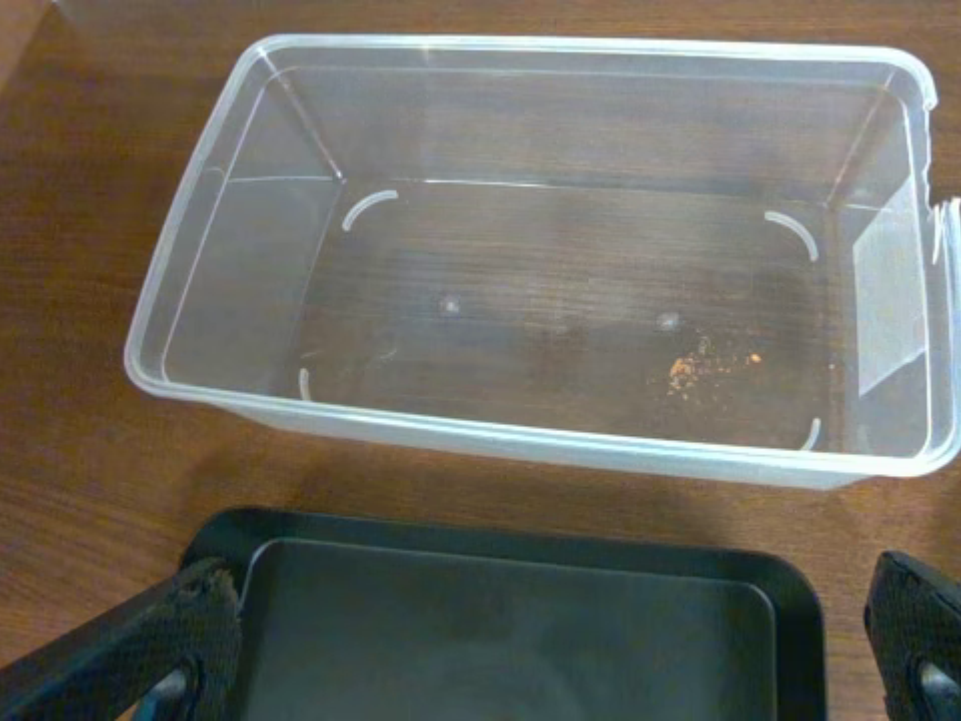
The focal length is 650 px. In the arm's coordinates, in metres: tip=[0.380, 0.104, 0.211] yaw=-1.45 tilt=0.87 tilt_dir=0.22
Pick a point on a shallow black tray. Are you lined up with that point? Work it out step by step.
Shallow black tray: at (417, 621)
Spot straight below the gripper: (611, 624)
Error right in the picture ≈ -0.091 m
Error up in the picture ≈ 0.000 m
Picture right, in the arm's axes = (cos(yaw), sin(yaw)) = (cos(-1.45), sin(-1.45)) = (0.121, -0.993)
Picture up, in the arm's axes = (-sin(yaw), cos(yaw)) = (0.993, 0.121)
Move = error right × picture right + error up × picture up = -0.091 × (0.121, -0.993) + 0.000 × (0.993, 0.121) = (-0.011, 0.090) m
Goal = tip + move = (0.380, 0.104) + (-0.011, 0.090) = (0.369, 0.194) m
Distance to move = √((-0.011)² + 0.090²) = 0.091 m
Lined up (within 0.02 m)? 0.091 ≥ 0.02, so no
